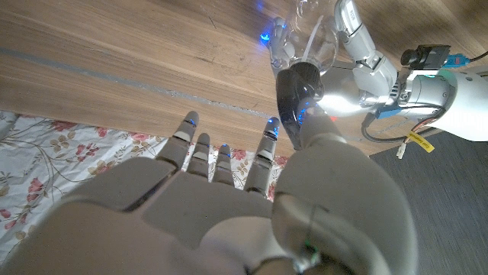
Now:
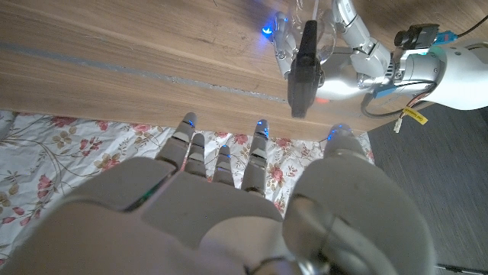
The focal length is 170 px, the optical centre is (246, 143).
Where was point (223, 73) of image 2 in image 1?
[221, 91]
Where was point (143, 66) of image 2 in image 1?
[143, 79]
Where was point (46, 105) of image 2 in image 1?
[47, 109]
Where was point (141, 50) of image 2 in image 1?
[141, 64]
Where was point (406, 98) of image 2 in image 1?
[409, 125]
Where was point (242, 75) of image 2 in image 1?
[240, 93]
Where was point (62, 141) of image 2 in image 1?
[59, 145]
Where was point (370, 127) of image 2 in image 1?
[372, 152]
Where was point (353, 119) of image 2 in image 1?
[354, 143]
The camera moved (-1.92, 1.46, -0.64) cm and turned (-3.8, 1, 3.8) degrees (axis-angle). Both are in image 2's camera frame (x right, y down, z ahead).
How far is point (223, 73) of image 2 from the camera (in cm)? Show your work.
Match in image 1: (221, 91)
Lens distortion: small, but non-square pixels can throw off triangulation
Estimated depth ≈ 40.3 cm
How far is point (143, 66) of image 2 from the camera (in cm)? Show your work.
Match in image 1: (143, 79)
Lens distortion: small, but non-square pixels can throw off triangulation
Estimated depth ≈ 36.1 cm
